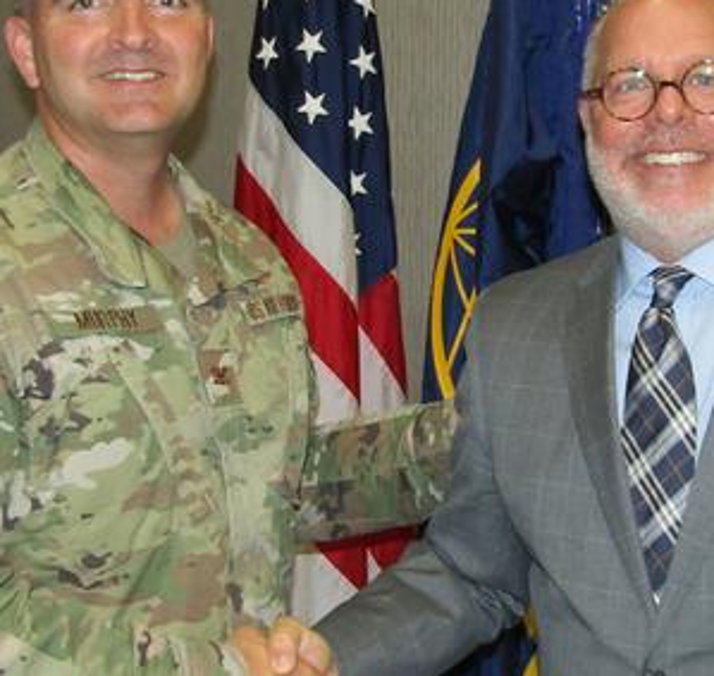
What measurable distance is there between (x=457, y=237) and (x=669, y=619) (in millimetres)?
1455

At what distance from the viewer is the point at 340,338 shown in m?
2.79

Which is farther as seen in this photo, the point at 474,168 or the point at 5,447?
the point at 474,168

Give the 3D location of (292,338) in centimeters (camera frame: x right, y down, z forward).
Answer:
(-10, 0, 209)

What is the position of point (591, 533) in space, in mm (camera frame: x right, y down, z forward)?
(309, 259, 1651)

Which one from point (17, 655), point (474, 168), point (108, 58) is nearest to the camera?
point (17, 655)

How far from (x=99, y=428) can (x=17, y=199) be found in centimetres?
36

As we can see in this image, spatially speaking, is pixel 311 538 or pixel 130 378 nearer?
pixel 130 378

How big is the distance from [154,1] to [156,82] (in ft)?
0.42

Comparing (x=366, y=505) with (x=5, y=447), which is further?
(x=366, y=505)

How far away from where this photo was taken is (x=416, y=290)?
377cm

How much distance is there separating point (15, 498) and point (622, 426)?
0.82 meters

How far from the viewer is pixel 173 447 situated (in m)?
1.82

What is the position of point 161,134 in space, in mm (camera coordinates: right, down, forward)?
(-293, -304, 1946)

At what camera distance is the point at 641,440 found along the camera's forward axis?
1672 millimetres

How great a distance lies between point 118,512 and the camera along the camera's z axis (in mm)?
1766

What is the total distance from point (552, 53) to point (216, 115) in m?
1.36

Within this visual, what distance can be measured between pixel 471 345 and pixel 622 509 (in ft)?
1.42

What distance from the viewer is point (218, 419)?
1.90m

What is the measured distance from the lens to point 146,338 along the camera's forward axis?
184 centimetres

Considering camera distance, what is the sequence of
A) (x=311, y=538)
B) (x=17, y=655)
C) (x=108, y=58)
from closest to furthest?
(x=17, y=655)
(x=108, y=58)
(x=311, y=538)

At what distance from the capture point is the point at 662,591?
1571 mm

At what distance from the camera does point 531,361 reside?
1.84m
